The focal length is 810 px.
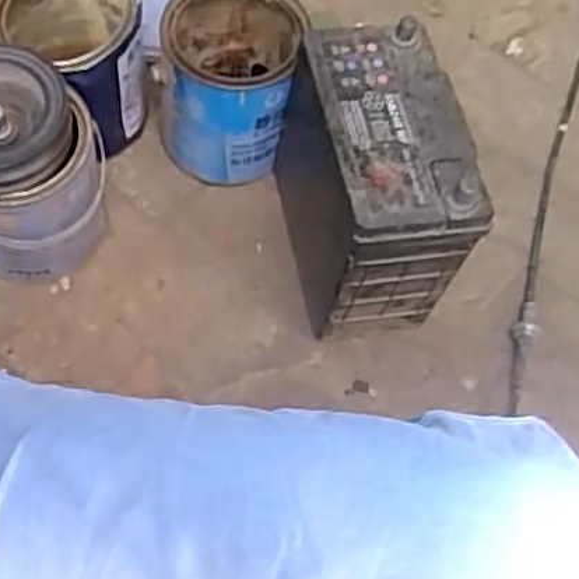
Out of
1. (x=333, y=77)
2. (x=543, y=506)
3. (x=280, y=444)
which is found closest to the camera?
(x=543, y=506)

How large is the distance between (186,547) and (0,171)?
512 millimetres

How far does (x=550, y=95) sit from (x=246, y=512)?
2.891 ft

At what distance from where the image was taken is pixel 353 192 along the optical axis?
2.367 ft

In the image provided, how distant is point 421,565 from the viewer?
0.290m

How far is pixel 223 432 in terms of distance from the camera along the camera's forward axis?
349 millimetres

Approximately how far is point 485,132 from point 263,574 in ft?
2.638

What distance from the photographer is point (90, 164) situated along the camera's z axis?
2.615 feet

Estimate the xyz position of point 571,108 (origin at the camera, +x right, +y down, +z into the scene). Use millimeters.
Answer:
(333, -212, 1056)

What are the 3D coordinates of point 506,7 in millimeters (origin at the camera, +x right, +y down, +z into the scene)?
(272, -354, 1129)

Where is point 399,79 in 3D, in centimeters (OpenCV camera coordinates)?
(9.8, -19.0, 79.2)

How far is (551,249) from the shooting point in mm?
956

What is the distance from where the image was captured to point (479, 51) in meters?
1.096

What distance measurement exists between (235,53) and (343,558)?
0.790 metres

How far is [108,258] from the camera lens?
890 millimetres

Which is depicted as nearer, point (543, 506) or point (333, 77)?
point (543, 506)

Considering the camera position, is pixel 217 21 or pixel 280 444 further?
pixel 217 21

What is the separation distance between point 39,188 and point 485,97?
0.566 m

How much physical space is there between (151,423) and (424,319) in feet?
1.776

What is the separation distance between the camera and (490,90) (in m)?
1.059

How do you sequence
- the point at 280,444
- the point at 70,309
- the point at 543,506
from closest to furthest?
the point at 543,506
the point at 280,444
the point at 70,309

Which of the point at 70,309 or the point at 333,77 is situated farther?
the point at 70,309

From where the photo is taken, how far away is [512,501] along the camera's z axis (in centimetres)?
29.5
